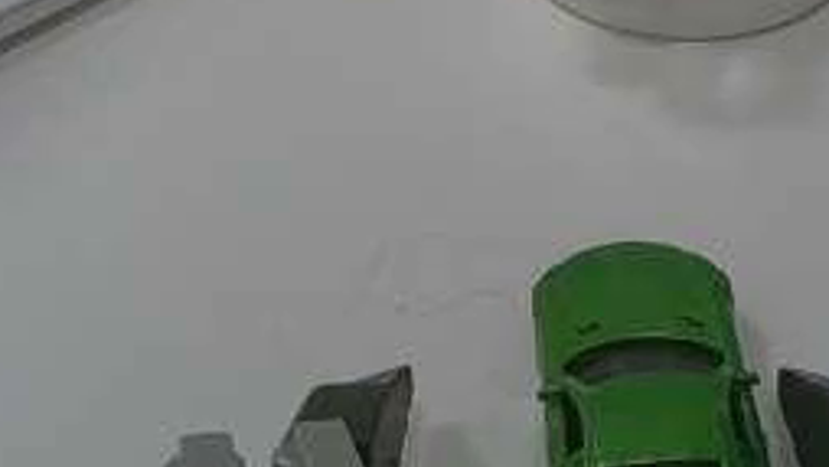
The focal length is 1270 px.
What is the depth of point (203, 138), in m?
0.290
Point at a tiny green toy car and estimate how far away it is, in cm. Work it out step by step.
Position in the image: (651, 386)
Opposite edges: (540, 394), (751, 377)
Apparent size = sqrt((751 - 540)**2 + (394 - 377)**2) = 212 px
Physical size ~ 3.5 cm
Distance = focal length * physical size / apparent size = 1270 * 3.5 / 212 = 21.0 cm
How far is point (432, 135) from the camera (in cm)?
28.7
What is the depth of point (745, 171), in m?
0.275
